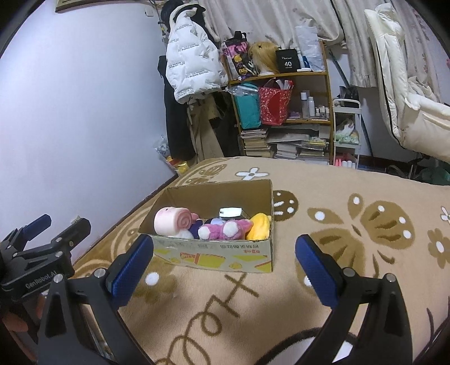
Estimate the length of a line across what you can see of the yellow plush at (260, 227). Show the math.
Real size ≈ 3.4 cm
Endpoints: (251, 225), (270, 230)
Size in the image = √((270 - 251)² + (230 - 225)²) = 20 px
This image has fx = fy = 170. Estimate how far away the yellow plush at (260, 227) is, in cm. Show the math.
Depth = focal length · real size / size in the image = 170 · 3.4 / 20 = 28.9 cm
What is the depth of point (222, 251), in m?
0.252
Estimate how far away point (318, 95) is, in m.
1.020
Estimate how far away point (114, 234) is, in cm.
48.1
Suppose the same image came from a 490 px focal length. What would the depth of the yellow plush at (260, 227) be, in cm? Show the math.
Depth = focal length · real size / size in the image = 490 · 3.4 / 20 = 83.3 cm
